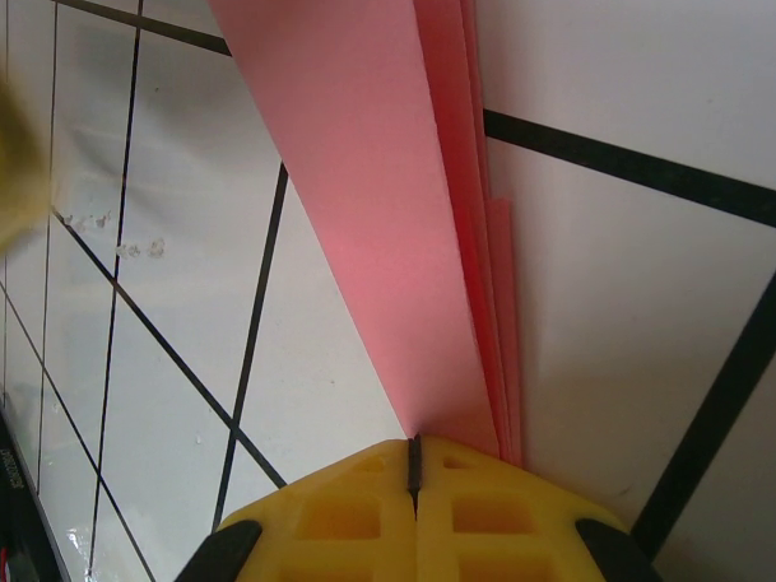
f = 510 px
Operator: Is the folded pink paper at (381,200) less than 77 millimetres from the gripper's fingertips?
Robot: Yes.
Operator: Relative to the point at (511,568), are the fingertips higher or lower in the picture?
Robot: Higher.
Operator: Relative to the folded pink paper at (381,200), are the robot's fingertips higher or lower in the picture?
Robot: Lower.
